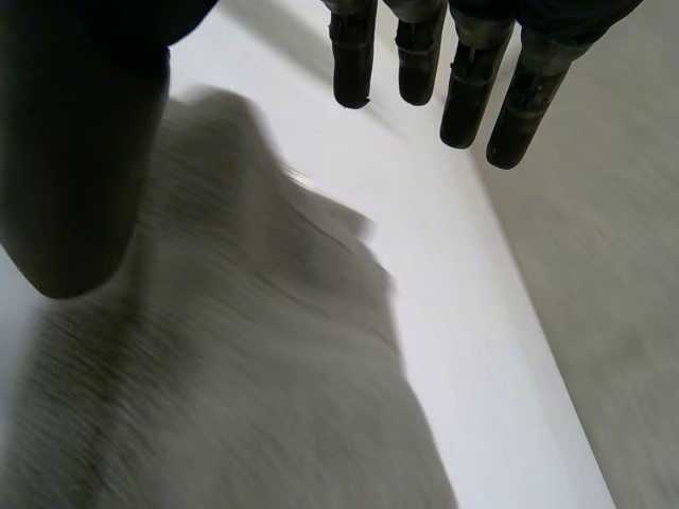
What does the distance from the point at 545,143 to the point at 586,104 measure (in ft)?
0.297

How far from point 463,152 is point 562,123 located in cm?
18.1

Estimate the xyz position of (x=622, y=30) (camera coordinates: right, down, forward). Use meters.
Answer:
(0.507, -0.391, 0.733)

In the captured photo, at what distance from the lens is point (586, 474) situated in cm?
55.0

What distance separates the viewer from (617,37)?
733mm

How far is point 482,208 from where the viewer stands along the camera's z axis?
74.2 centimetres

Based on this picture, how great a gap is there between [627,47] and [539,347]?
21.40 inches

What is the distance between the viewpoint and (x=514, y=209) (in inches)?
30.71

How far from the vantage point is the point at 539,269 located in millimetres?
721

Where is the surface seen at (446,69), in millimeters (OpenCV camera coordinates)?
(223, -367, 840)

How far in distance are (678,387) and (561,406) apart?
14.9 centimetres

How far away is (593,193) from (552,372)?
30.6cm

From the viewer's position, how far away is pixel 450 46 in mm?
802

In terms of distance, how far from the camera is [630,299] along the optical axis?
62.2 cm

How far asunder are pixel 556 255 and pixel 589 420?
0.861ft

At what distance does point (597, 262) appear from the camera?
664 millimetres

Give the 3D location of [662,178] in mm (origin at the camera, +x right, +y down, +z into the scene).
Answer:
(501, -111, 635)

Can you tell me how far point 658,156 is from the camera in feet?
2.118
